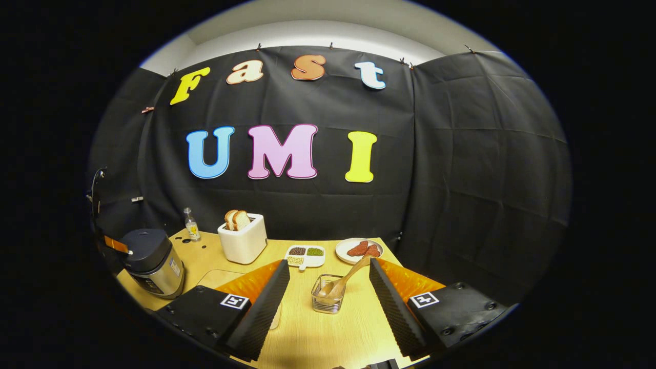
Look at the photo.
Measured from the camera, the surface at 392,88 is 872 millimeters away.
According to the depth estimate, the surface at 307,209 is 835 millimeters from the camera.
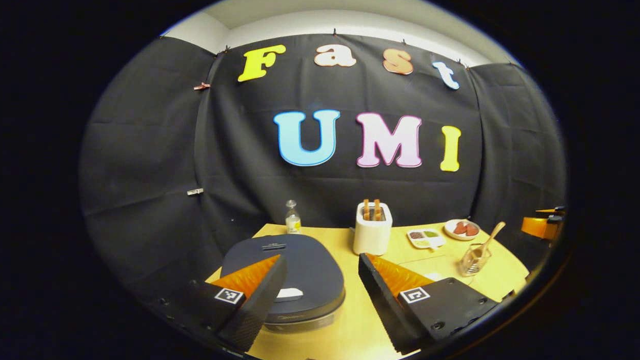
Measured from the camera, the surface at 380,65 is 667 millimeters away.
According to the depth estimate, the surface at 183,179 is 654 millimeters from the camera.
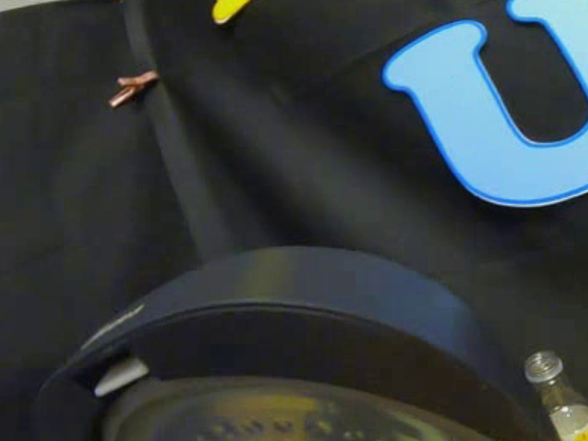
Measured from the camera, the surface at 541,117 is 512 millimeters away.
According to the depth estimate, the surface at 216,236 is 802 millimeters from the camera.
